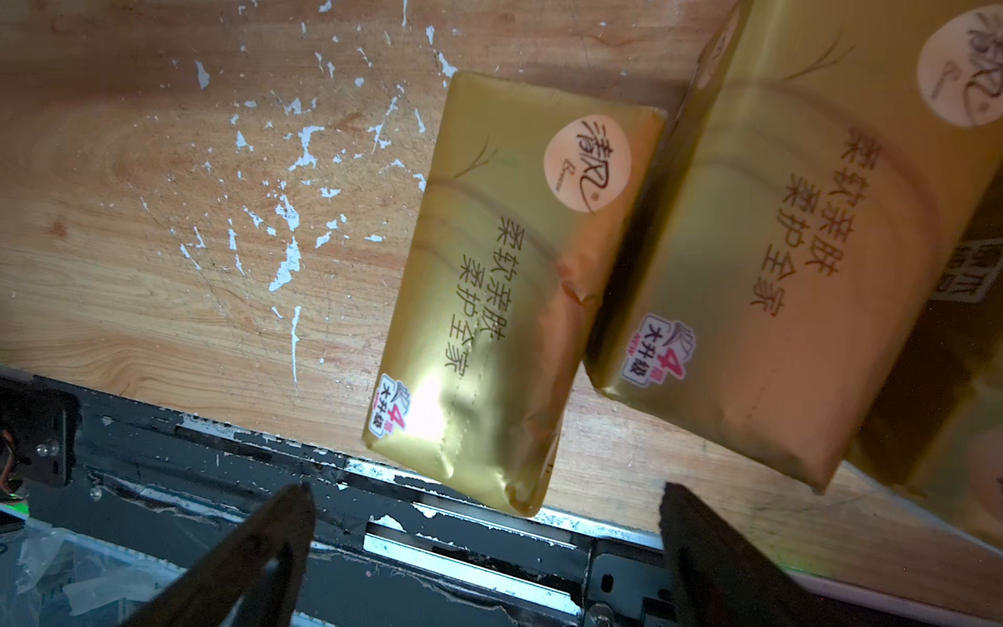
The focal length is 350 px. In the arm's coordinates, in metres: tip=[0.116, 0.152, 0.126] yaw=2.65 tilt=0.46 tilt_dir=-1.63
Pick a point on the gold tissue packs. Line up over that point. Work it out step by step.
Gold tissue packs: pixel (505, 293)
Spot straight below the gripper: (514, 441)
Error right in the image ≈ -0.004 m
Error up in the image ≈ 0.054 m
Image right, in the arm's axes = (cos(yaw), sin(yaw)) = (cos(2.65), sin(2.65)) = (-0.882, 0.472)
Image up, in the arm's axes = (-sin(yaw), cos(yaw)) = (-0.472, -0.882)
Move = error right × image right + error up × image up = -0.004 × (-0.882, 0.472) + 0.054 × (-0.472, -0.882) = (-0.022, -0.050) m
Target = tip + move = (0.116, 0.152) + (-0.022, -0.050) = (0.094, 0.102) m
Length of the move = √((-0.022)² + (-0.050)²) = 0.055 m
Lined up to begin with (within 0.02 m)? 0.055 ≥ 0.02, so no
